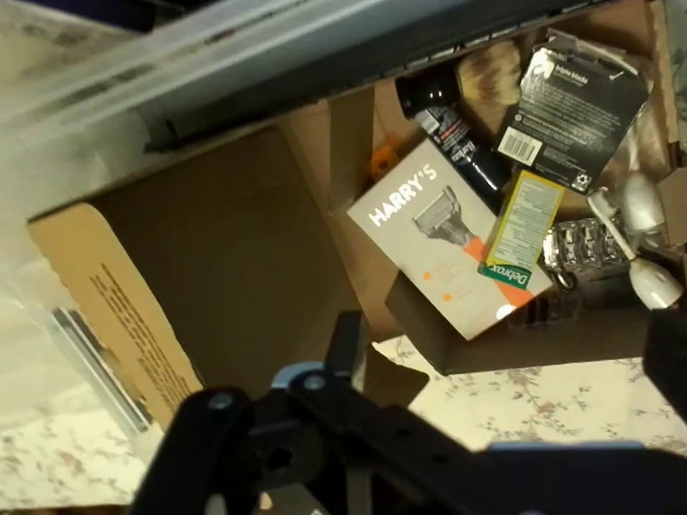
**How long would the Debrox box at (526, 222) be if I held it up to a ruler, in inches?**
4.0 inches.

**how far away is the black packet from the camera in this shot
Give it in inches.**
17.0 inches.

**I need the width of the Debrox box at (526, 222). Give it in inches.**
1.8 inches.

**Tell me which of the open cardboard box at (557, 342) and the brush sits nearer to the lens.**
The brush.

